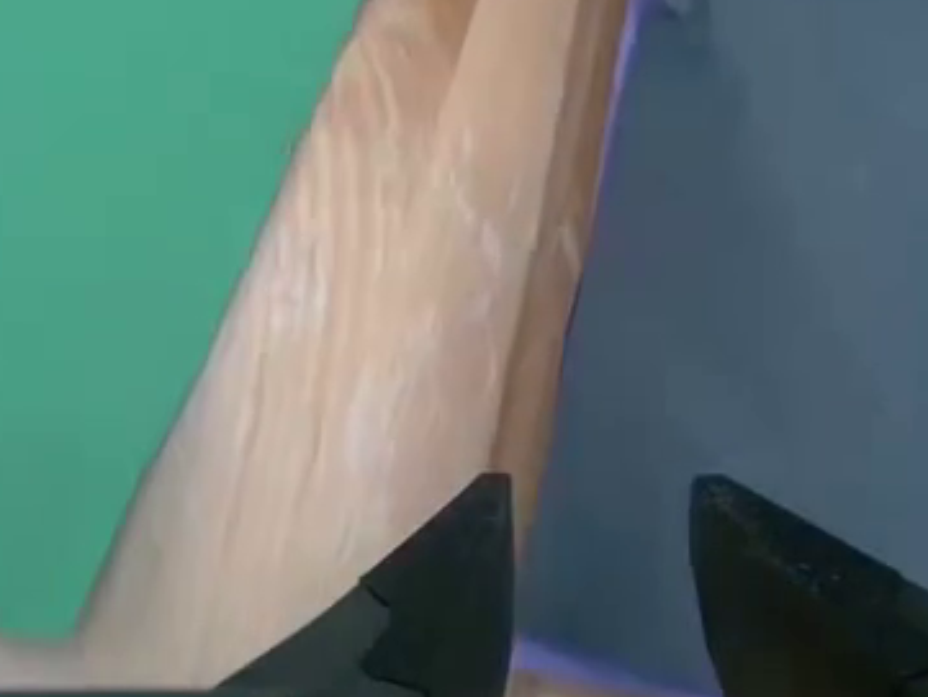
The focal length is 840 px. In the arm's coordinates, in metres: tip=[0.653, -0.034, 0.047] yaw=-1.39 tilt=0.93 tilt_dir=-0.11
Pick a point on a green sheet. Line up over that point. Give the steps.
Green sheet: at (19, 78)
Where the gripper would land: (520, 588)
Error right in the image ≈ -0.096 m
Error up in the image ≈ 0.081 m
Image right, in the arm's axes = (cos(yaw), sin(yaw)) = (cos(-1.39), sin(-1.39)) = (0.180, -0.984)
Image up, in the arm's axes = (-sin(yaw), cos(yaw)) = (0.984, 0.180)
Move = error right × image right + error up × image up = -0.096 × (0.180, -0.984) + 0.081 × (0.984, 0.180) = (0.062, 0.109) m
Target = tip + move = (0.653, -0.034) + (0.062, 0.109) = (0.715, 0.075) m
Distance to move = √(0.062² + 0.109²) = 0.125 m
Lined up before moving (within 0.02 m)? 0.125 ≥ 0.02, so no
